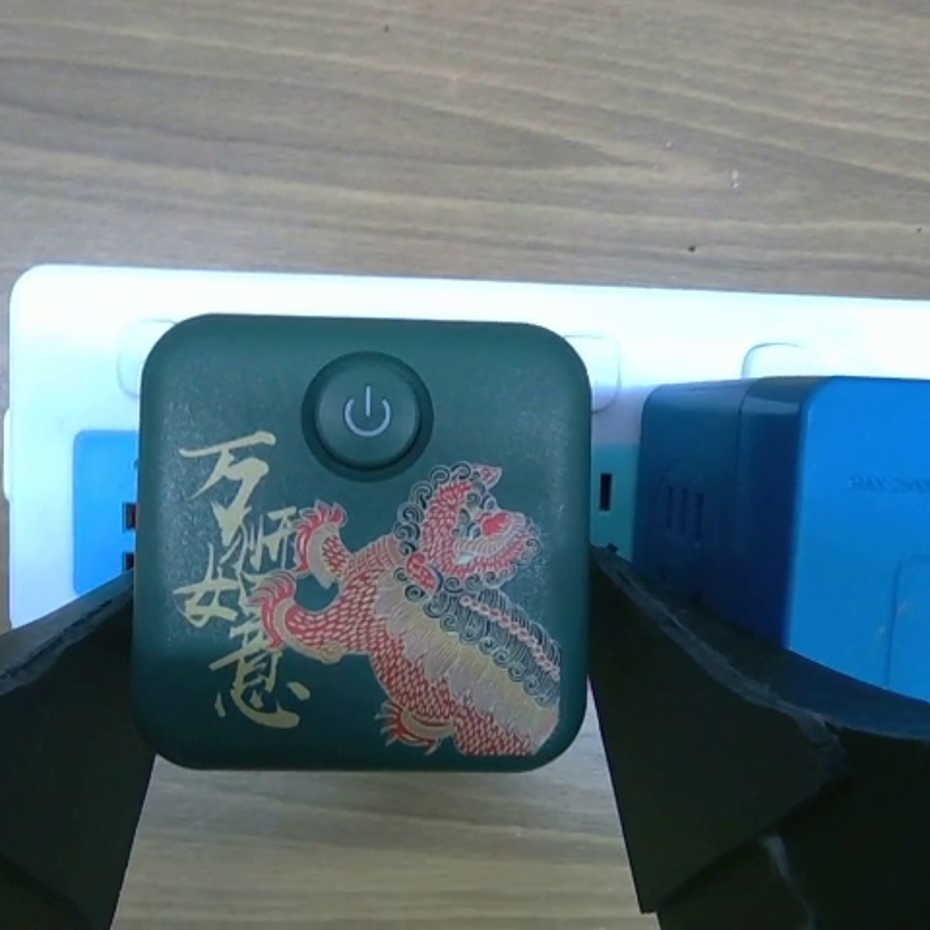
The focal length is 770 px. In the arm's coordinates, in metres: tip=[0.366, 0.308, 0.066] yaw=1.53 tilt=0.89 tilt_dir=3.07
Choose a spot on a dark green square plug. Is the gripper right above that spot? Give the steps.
Dark green square plug: at (363, 545)
Where the gripper would land: (382, 569)
Gap right in the image ≈ -0.002 m
Gap up in the image ≈ 0.009 m
Image right, in the arm's axes = (cos(yaw), sin(yaw)) = (cos(1.53), sin(1.53)) = (0.041, 0.999)
Image up, in the arm's axes = (-sin(yaw), cos(yaw)) = (-0.999, 0.041)
Move = gap right · image right + gap up · image up = -0.002 · (0.041, 0.999) + 0.009 · (-0.999, 0.041) = (-0.009, -0.002) m
New position = tip + move = (0.366, 0.308) + (-0.009, -0.002) = (0.357, 0.306) m
Distance to move = √((-0.009)² + (-0.002)²) = 0.009 m
Lined up (within 0.02 m)? 0.009 < 0.02, so yes
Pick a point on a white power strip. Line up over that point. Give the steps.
White power strip: at (369, 291)
Where the gripper would land: (382, 569)
Gap right in the image ≈ -0.002 m
Gap up in the image ≈ 0.059 m
Image right, in the arm's axes = (cos(yaw), sin(yaw)) = (cos(1.53), sin(1.53)) = (0.041, 0.999)
Image up, in the arm's axes = (-sin(yaw), cos(yaw)) = (-0.999, 0.041)
Move = gap right · image right + gap up · image up = -0.002 · (0.041, 0.999) + 0.059 · (-0.999, 0.041) = (-0.059, 0.000) m
New position = tip + move = (0.366, 0.308) + (-0.059, 0.000) = (0.307, 0.308) m
Distance to move = √((-0.059)² + 0.000²) = 0.059 m
Lined up before the move (within 0.02 m)? 0.059 ≥ 0.02, so no
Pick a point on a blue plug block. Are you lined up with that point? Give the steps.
Blue plug block: at (841, 526)
Where the gripper would land: (382, 569)
Gap right in the image ≈ 0.059 m
Gap up in the image ≈ 0.010 m
Image right, in the arm's axes = (cos(yaw), sin(yaw)) = (cos(1.53), sin(1.53)) = (0.041, 0.999)
Image up, in the arm's axes = (-sin(yaw), cos(yaw)) = (-0.999, 0.041)
Move = gap right · image right + gap up · image up = 0.059 · (0.041, 0.999) + 0.010 · (-0.999, 0.041) = (-0.008, 0.059) m
New position = tip + move = (0.366, 0.308) + (-0.008, 0.059) = (0.358, 0.367) m
Distance to move = √((-0.008)² + 0.059²) = 0.060 m
Lined up (within 0.02 m)? 0.060 ≥ 0.02, so no
